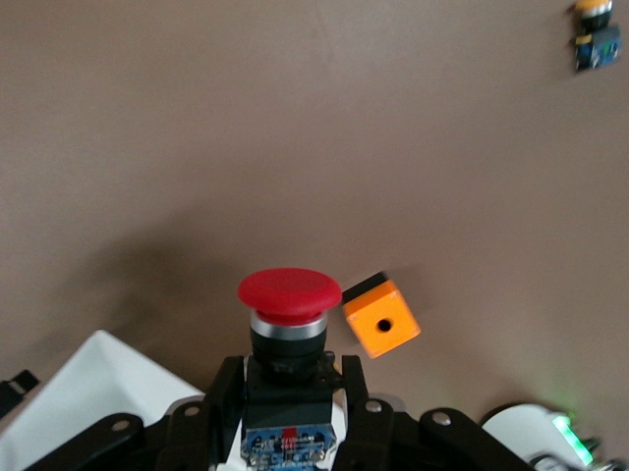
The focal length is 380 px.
The range from the camera to the red cap located at x=289, y=291 is 138 mm.
The distance between the lens and pixel x=80, y=195 is 459 mm.
Pixel x=194, y=430 has a depth from the camera of 106 mm.
The distance from pixel x=31, y=34 to the red cap located at x=289, y=291 is 456 mm.
Pixel x=183, y=63 lies at roughly 423 mm from the camera.
As for pixel x=479, y=21 and pixel x=506, y=323, the farther away is pixel x=506, y=323.
